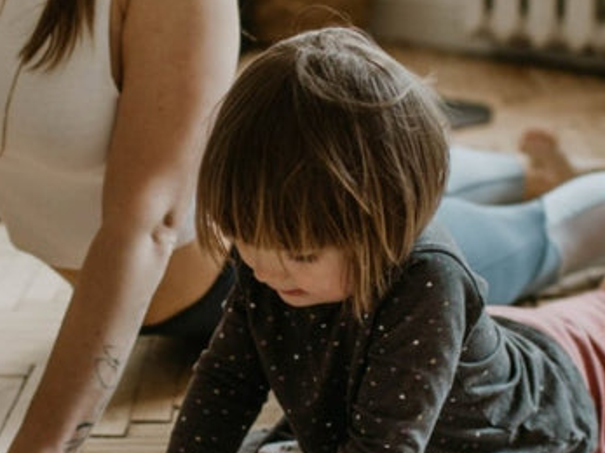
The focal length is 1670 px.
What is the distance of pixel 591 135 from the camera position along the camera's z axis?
3.50m

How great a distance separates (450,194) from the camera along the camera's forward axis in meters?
2.42

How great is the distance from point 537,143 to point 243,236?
4.46 feet

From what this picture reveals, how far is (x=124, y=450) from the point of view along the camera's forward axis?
1.90m

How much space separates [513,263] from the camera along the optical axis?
2.18 m

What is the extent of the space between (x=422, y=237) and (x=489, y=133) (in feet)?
6.77

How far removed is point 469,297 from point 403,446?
0.16 m

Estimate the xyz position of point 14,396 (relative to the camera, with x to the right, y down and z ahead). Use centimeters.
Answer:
(-35, 21, 206)

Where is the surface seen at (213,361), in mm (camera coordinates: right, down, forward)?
(-82, 124, 1547)

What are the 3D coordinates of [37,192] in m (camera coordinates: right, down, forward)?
(-0.29, -0.04, 1.82)

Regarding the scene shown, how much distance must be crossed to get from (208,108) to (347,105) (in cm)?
34

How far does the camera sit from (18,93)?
1705mm

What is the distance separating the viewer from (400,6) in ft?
15.1

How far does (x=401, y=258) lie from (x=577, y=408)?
39 centimetres

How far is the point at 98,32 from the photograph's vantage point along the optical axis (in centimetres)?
167

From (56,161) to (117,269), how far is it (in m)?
0.19

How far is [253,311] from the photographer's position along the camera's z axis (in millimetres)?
1524

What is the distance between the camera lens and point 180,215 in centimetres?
168
